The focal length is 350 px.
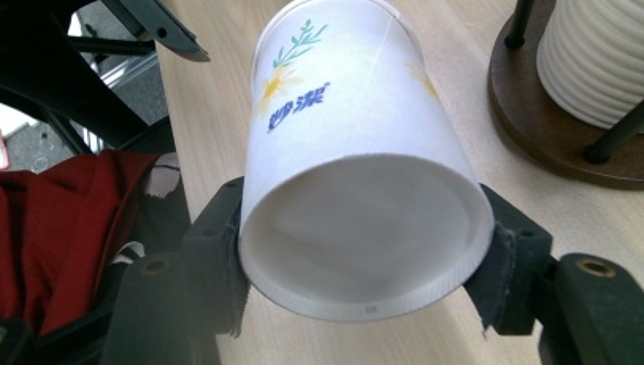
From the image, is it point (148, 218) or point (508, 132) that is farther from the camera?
point (148, 218)

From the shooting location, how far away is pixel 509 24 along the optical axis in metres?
0.166

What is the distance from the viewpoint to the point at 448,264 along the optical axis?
0.074 meters

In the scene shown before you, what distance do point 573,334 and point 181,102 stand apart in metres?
0.241

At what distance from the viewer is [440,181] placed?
0.061 meters

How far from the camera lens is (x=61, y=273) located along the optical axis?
241 mm

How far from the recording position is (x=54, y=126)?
112.0 centimetres

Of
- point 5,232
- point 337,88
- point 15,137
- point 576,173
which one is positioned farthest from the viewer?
point 15,137

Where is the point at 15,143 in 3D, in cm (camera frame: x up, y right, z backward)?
(15.4, -121.4, -134.4)

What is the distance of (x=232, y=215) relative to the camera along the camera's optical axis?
7.0cm

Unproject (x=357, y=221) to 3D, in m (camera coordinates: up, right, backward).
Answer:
(-0.007, 0.007, -0.066)

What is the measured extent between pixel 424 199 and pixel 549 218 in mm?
117

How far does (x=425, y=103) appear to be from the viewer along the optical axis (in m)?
0.069

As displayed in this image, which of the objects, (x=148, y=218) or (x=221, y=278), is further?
(x=148, y=218)

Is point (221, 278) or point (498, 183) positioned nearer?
point (221, 278)

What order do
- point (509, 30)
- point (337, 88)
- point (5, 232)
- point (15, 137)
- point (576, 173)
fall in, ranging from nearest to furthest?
point (337, 88)
point (576, 173)
point (509, 30)
point (5, 232)
point (15, 137)

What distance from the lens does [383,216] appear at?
6.5cm

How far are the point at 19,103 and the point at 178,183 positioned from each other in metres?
1.042

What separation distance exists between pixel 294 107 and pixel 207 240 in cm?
3.0

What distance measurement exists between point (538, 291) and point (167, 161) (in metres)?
0.341

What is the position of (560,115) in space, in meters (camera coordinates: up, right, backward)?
(0.029, 0.102, -0.147)

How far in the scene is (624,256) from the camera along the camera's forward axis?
0.449 feet

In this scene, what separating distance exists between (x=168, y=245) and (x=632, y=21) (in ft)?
0.996
